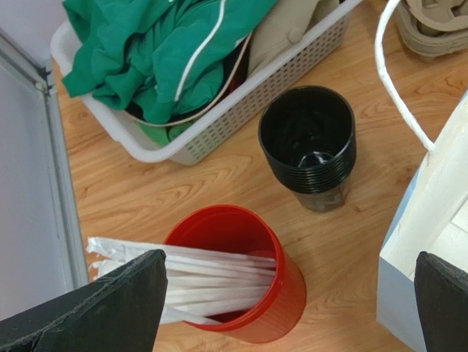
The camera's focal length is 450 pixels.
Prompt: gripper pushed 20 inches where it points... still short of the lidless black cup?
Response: Nope

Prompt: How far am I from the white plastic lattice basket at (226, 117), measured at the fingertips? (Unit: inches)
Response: 15.7 inches

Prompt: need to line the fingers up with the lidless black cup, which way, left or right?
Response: Right

